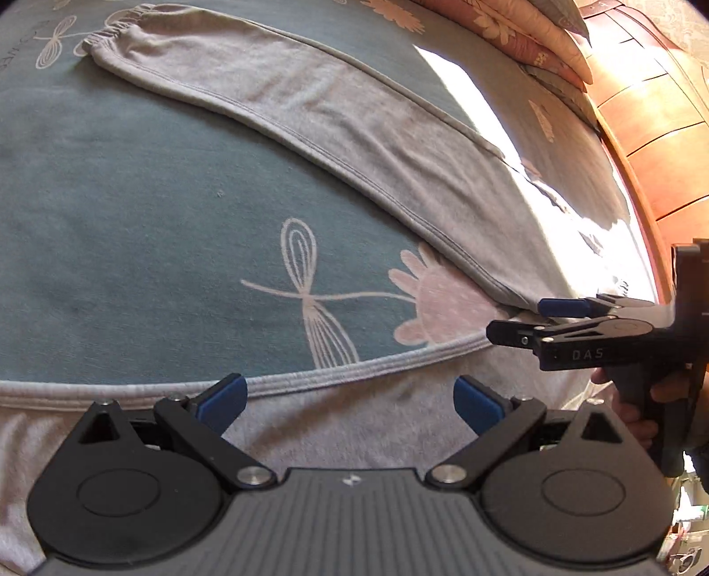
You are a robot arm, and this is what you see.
Q1. How far away from the viewer does the bedspread at 131,244 sit?
A1. 19cm

Q2. I'd like the distance from the camera to the surface at 124,382.
A2. 16cm

Q3. When you look at this photo, can you tell me which of the two, the surface at 513,523 or the surface at 481,407, is positioned farther away from the camera that took it?
A3. The surface at 481,407

